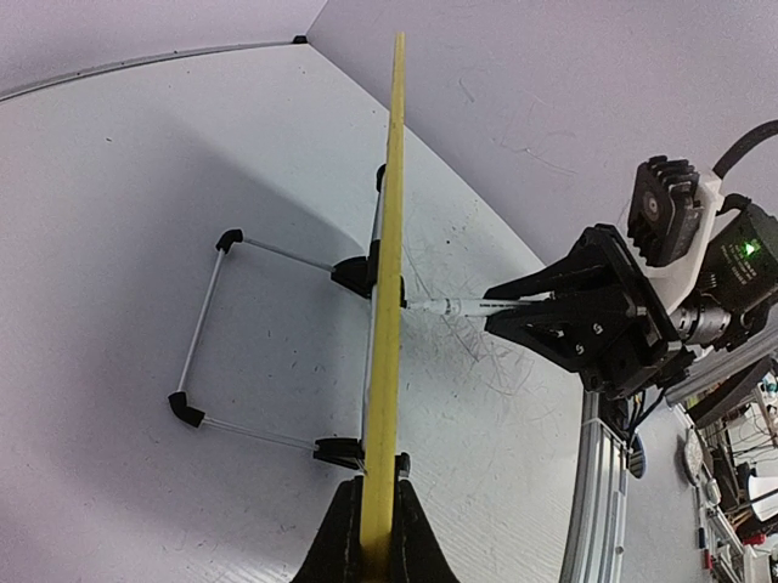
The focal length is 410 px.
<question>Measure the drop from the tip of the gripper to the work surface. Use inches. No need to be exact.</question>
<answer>approx. 7 inches</answer>
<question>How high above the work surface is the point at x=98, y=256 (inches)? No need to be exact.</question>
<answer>approx. 0 inches</answer>
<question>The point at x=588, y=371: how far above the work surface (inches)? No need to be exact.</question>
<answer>approx. 6 inches</answer>
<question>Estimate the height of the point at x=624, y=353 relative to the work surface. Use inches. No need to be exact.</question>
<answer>approx. 7 inches</answer>
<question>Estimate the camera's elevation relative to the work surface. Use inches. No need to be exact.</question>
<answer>approx. 10 inches</answer>
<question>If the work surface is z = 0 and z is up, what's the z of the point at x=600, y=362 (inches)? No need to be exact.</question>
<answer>approx. 6 inches</answer>
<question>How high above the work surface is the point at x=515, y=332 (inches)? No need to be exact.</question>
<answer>approx. 6 inches</answer>
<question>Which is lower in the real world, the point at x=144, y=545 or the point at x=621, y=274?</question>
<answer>the point at x=144, y=545</answer>
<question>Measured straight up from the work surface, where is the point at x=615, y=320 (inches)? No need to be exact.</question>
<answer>approx. 8 inches</answer>
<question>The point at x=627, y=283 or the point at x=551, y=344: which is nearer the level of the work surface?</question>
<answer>the point at x=551, y=344</answer>
